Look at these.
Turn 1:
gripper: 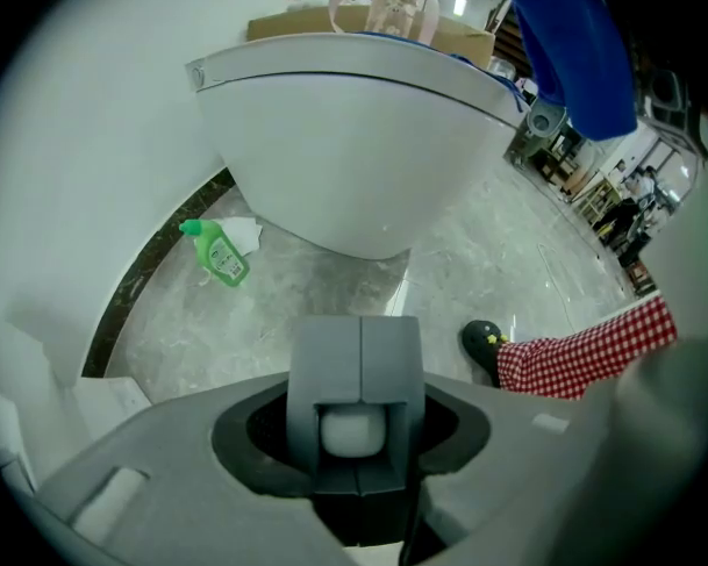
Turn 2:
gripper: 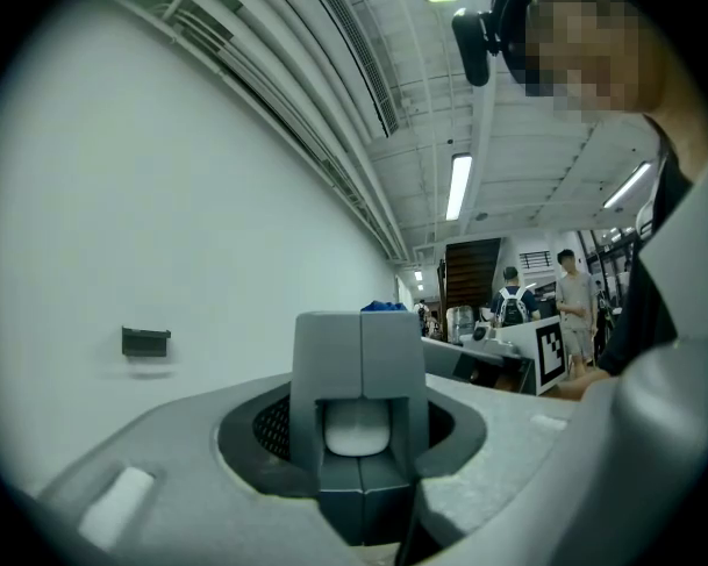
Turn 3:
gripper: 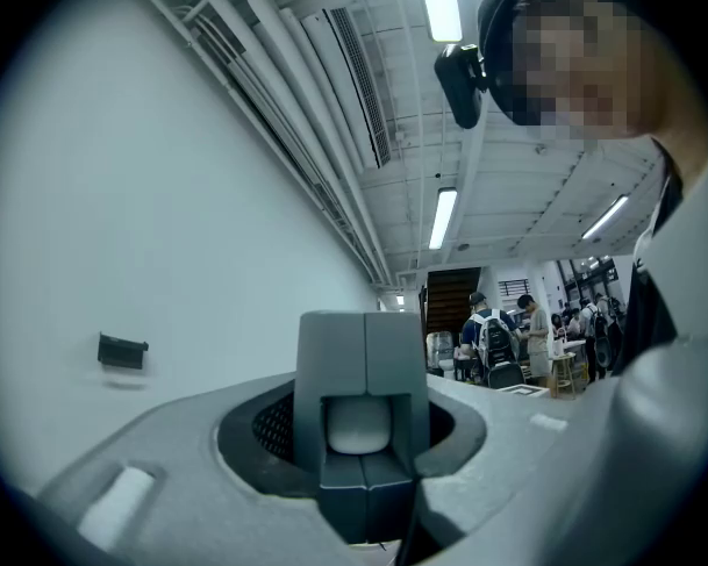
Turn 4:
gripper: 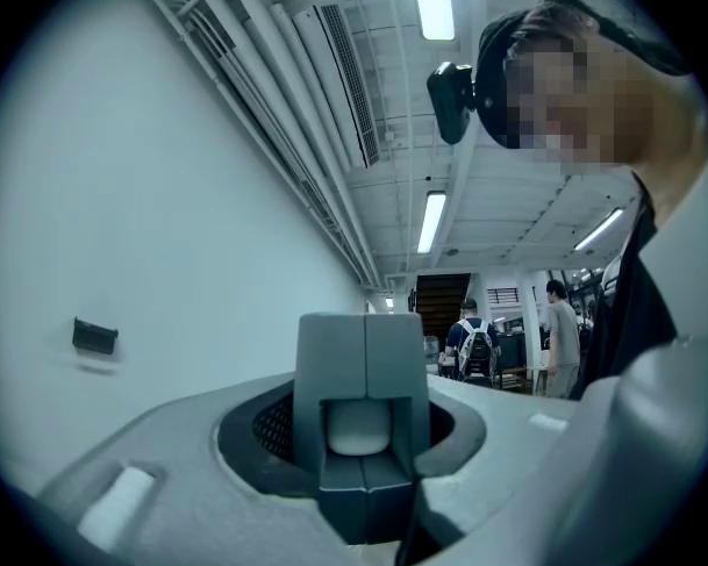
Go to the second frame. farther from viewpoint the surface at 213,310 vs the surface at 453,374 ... the surface at 213,310
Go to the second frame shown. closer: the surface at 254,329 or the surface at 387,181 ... the surface at 254,329
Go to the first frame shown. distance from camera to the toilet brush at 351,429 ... 7 cm
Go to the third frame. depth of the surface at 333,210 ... 207 cm
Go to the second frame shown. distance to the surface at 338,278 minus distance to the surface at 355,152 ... 48 cm
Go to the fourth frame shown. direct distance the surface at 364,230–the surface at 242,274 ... 204 cm
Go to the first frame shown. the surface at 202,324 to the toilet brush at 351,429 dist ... 54 cm
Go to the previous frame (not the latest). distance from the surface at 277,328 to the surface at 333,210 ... 155 cm
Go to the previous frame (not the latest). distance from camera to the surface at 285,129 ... 104 cm
